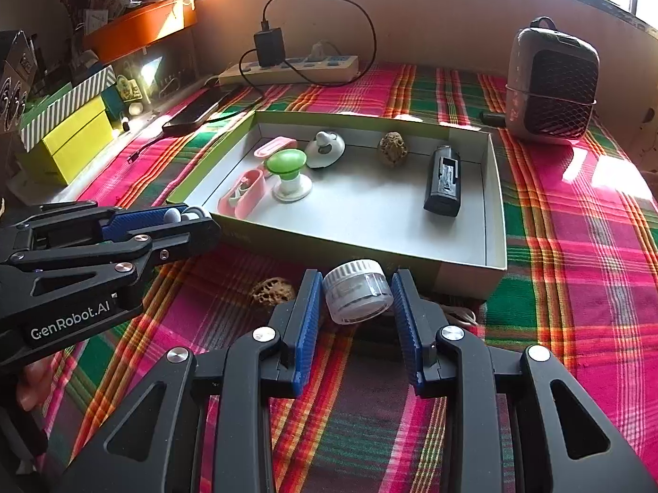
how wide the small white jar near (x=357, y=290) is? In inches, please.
1.0
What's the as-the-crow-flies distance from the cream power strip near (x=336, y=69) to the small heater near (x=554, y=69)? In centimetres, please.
31.2
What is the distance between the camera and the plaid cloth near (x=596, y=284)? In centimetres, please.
15.6
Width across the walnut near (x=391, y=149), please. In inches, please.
1.0
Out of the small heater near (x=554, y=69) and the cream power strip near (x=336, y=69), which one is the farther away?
cream power strip
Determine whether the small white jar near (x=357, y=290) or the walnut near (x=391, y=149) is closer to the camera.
small white jar
